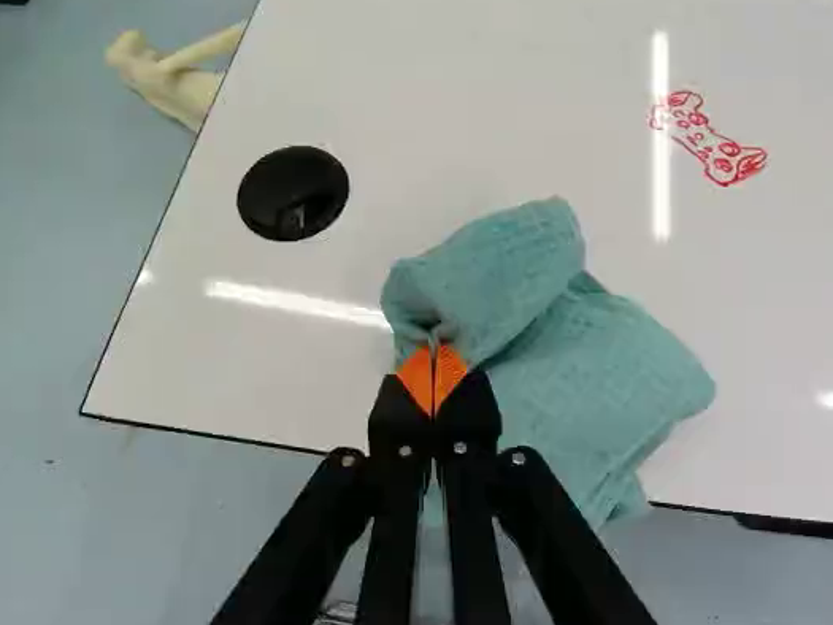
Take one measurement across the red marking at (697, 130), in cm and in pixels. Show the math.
True size ≈ 9.5 cm
Edge pixels: (663, 101), (749, 176)
Size in pixels = √((749 - 663)² + (176 - 101)²) = 114 px
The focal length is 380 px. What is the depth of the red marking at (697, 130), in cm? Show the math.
Distance from the camera = focal length · true size / size in pixels = 380 · 9.5 / 114 = 31.7 cm
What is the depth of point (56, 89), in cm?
134.7
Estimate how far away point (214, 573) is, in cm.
83.2
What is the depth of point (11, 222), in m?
1.15
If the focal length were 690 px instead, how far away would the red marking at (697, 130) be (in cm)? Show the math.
Distance from the camera = focal length · true size / size in pixels = 690 · 9.5 / 114 = 57.5 cm
